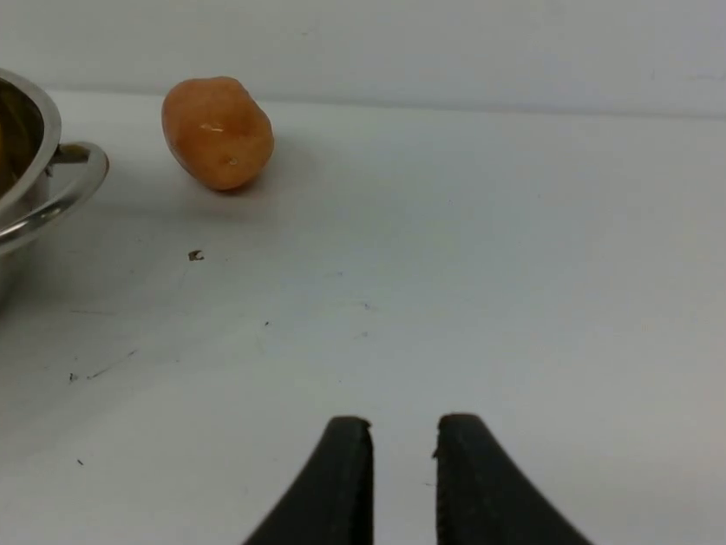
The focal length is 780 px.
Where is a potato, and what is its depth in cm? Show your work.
Pixel: (219, 134)
Endpoints: (178, 84), (254, 178)
Apparent size = √((254 − 178)² + (178 − 84)²) = 121 px
Actual size ≈ 6.2 cm
Depth = focal length × actual size / apparent size = 780 × 6.2 / 121 = 40.0 cm
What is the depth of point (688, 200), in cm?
43.5
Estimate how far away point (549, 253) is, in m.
0.396
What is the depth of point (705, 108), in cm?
50.5
